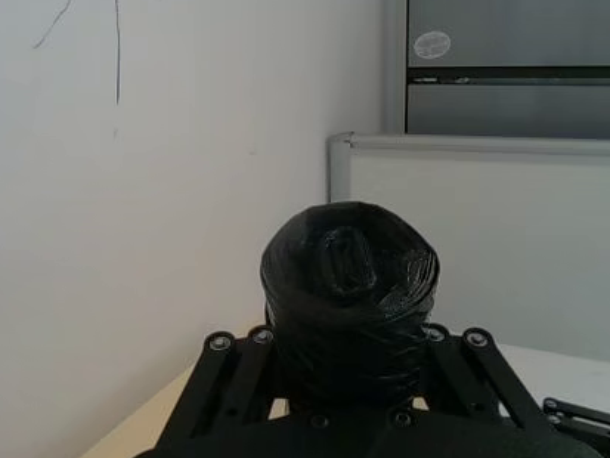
From the camera, how far is the point at x=98, y=299, in mm?
Around 484 mm.

camera to the point at x=89, y=21 distance pls
I need it in mm.
Around 453 mm.

What's the distance from my viewpoint to the point at x=104, y=424, in mm?
Around 501 mm.

Roughly how far is the point at x=217, y=25 from the point at x=89, y=21 in the actual scene, in mm?
Around 170 mm.

How much distance lies between the point at x=214, y=368 and the point at x=58, y=244, point to point, in mm?
Around 342 mm.

So how far is the point at x=98, y=299 from the point at x=505, y=254, in mm?
Around 542 mm.

What distance separates the point at x=58, y=244 from the camera, in mm?
Around 444 mm.

I want to know how far the point at x=505, y=254 is from the camera. I need it in mm.
Around 791 mm.

